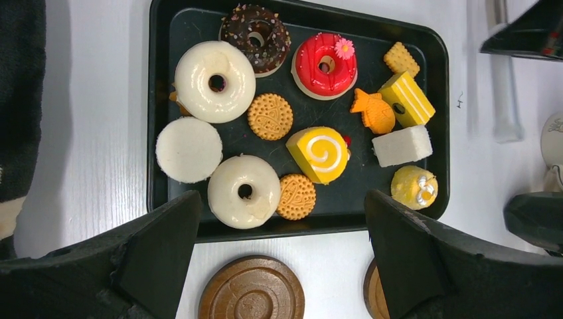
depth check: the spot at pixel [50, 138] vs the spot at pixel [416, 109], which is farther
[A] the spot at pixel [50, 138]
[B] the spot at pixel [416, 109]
[B]
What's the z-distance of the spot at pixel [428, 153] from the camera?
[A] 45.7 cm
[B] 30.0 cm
[B]
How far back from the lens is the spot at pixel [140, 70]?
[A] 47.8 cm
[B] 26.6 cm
[B]
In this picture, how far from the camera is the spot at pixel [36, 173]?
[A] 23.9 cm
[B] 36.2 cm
[A]
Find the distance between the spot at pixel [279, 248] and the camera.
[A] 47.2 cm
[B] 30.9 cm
[B]
